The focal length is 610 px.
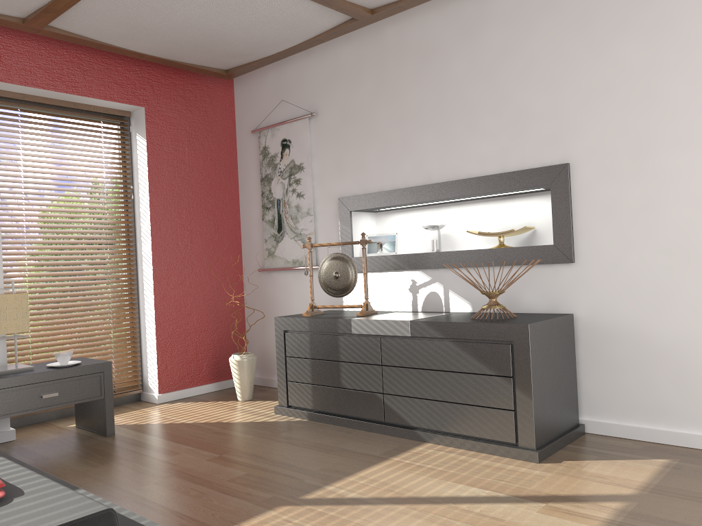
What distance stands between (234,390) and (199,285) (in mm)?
838

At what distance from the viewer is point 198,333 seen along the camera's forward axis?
4.56m

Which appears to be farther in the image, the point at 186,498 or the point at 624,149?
the point at 624,149

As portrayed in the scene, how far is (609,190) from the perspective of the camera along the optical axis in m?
2.97

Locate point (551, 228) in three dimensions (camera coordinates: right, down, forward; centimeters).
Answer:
(113, -20, 343)

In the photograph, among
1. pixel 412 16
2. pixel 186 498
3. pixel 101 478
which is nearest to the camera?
pixel 186 498

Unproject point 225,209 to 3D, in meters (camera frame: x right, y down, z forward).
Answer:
(-0.99, -0.42, 4.80)

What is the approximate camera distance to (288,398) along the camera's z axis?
12.3ft

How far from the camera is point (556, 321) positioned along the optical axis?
2891 millimetres

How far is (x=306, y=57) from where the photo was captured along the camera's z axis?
14.3 ft

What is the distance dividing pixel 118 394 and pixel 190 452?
1428mm

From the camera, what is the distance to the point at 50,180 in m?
4.04

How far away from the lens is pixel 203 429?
11.6ft

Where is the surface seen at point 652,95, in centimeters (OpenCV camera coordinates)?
(140, -78, 283)

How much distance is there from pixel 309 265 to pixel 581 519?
7.27 ft

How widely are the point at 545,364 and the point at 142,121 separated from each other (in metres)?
3.19

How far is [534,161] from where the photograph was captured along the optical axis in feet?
10.6

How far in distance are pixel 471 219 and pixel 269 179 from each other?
1644 mm

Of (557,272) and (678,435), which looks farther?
(557,272)

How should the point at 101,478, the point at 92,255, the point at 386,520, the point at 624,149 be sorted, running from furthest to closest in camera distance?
the point at 92,255 > the point at 624,149 > the point at 101,478 > the point at 386,520

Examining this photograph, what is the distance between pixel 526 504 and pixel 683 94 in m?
1.93

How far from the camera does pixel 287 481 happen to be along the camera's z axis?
2585 millimetres
